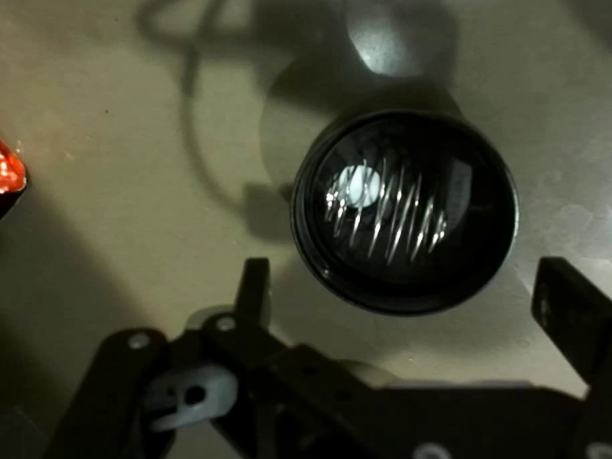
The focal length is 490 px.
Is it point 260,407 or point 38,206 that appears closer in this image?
point 260,407

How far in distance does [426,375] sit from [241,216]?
0.481ft

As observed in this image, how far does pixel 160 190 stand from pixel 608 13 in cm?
23.7

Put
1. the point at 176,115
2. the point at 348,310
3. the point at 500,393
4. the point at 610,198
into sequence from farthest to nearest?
the point at 348,310 → the point at 176,115 → the point at 610,198 → the point at 500,393

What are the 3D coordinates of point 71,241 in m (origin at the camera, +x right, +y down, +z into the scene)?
(-0.152, 0.008, 0.321)

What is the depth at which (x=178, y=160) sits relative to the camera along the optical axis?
0.277 m

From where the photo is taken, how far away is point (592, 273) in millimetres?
246

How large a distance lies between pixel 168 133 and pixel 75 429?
21.1 cm

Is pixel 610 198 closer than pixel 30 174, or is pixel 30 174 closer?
pixel 610 198

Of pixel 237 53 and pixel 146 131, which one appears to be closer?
pixel 237 53

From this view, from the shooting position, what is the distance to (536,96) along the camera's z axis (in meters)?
0.219

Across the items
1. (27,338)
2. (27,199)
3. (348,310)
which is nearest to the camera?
(348,310)

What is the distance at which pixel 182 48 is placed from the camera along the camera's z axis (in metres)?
0.250

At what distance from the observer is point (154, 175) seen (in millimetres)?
285

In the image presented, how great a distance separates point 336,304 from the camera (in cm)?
29.2

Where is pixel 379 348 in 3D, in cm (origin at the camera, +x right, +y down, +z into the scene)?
(4.5, 7.2, 29.7)

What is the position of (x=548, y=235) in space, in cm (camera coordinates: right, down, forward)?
(12.1, 0.3, 24.4)

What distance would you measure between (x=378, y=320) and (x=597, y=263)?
0.388 feet

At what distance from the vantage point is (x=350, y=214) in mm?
230

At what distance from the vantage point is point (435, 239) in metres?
0.221

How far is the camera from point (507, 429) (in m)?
0.085

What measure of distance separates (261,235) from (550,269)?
16.9 cm

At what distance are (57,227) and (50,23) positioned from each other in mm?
124
